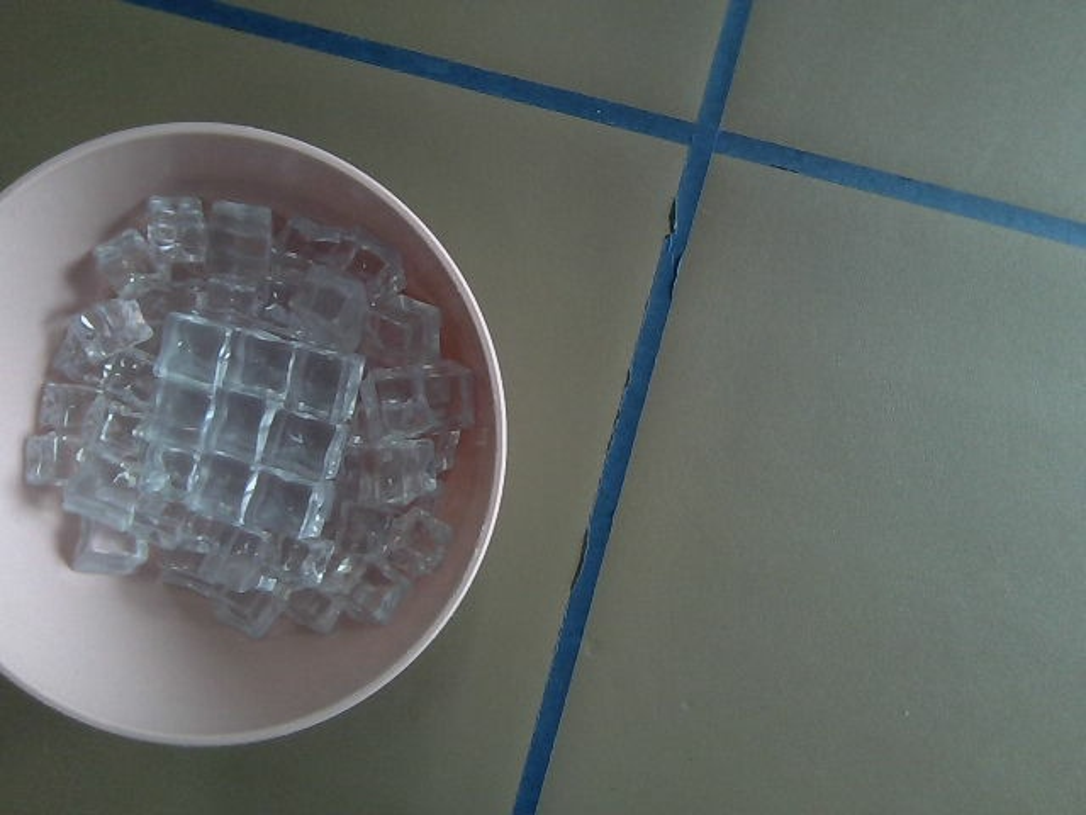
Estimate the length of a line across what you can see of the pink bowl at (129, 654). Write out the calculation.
True span ≈ 20.0 cm
Opposite edges: (252, 129), (252, 741)
Apparent span = 741 − 129 = 612 px
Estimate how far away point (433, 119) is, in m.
0.34
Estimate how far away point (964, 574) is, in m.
0.34
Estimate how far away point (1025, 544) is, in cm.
34.1
